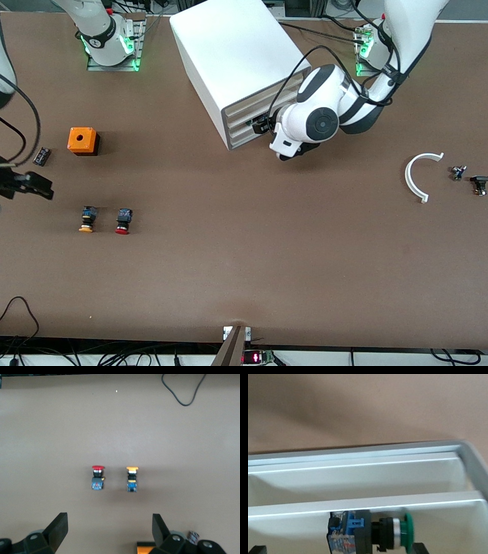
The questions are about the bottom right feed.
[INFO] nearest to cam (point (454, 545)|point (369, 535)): Point (369, 535).
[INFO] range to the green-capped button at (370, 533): 220 mm.
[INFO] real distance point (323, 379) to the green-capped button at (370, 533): 152 mm.
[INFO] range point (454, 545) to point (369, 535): 104 mm.
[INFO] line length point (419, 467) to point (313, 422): 127 mm.
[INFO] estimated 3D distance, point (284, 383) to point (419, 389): 134 mm.
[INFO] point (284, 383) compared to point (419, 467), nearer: Point (284, 383).
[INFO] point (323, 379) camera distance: 235 mm.
